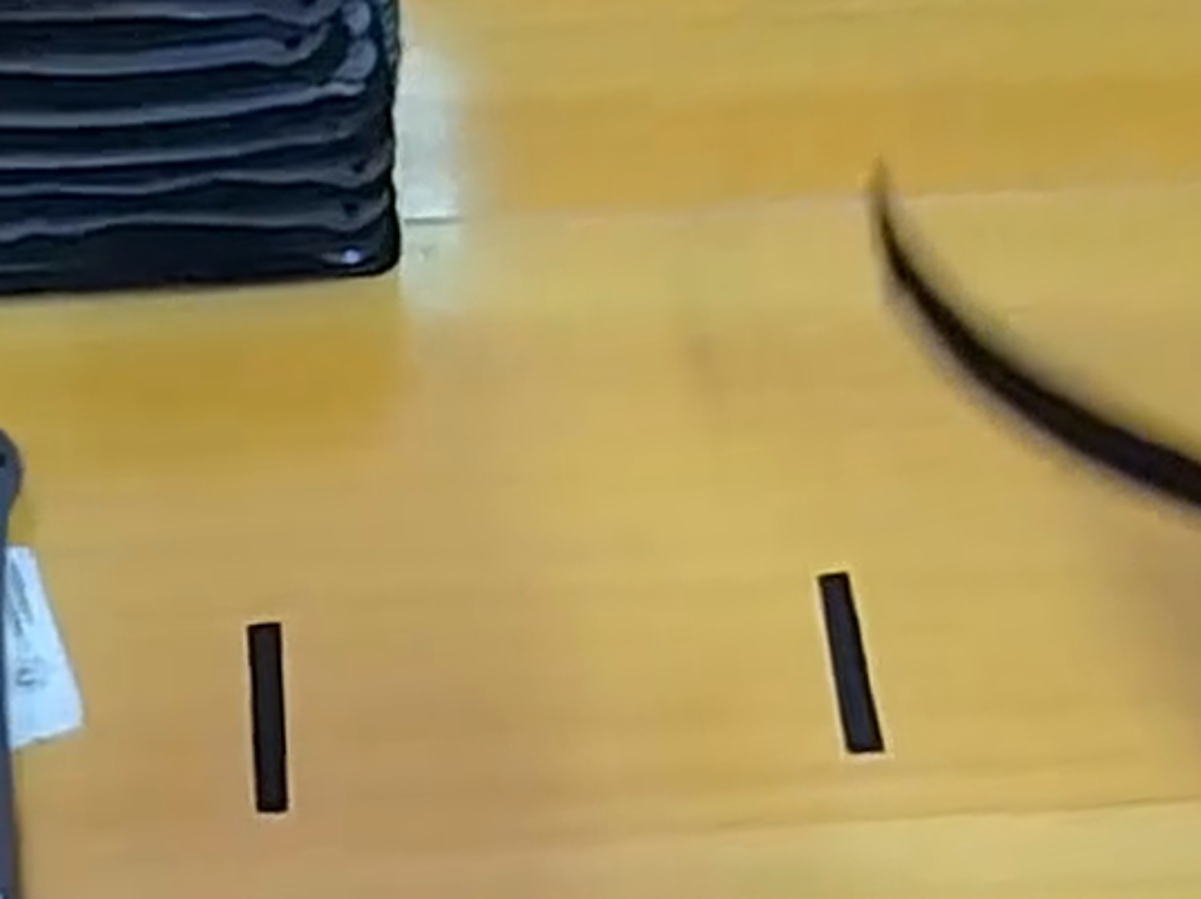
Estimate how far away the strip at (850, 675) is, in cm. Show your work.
Endpoints: (833, 572), (865, 756)
Actual span: about 5.2 cm
Span in the image = sqrt((865 - 833)^2 + (756 - 572)^2) = 187 px
Focal length: about 1680 px
Distance = focal length * actual span / span in the image = 1680 * 5.2 / 187 = 46.7 cm
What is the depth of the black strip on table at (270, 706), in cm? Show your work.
Endpoints: (265, 621), (271, 815)
Actual span: about 5.3 cm
Span in the image = sqrt((271 - 265)^2 + (815 - 621)^2) = 194 px
Distance = focal length * actual span / span in the image = 1680 * 5.3 / 194 = 45.9 cm
